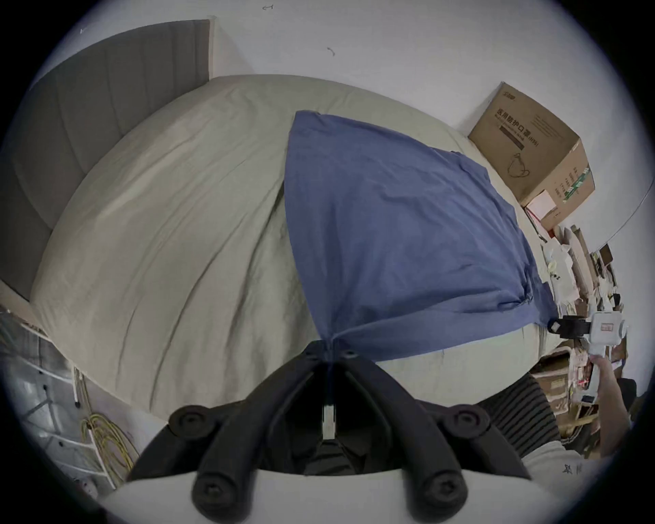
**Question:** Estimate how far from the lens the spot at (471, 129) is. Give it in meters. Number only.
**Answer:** 0.791

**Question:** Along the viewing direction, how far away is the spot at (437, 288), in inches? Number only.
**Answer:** 8.5

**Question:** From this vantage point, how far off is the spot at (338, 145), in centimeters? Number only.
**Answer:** 30.5

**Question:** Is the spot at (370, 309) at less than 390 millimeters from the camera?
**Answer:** yep

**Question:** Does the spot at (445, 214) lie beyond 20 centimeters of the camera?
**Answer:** yep

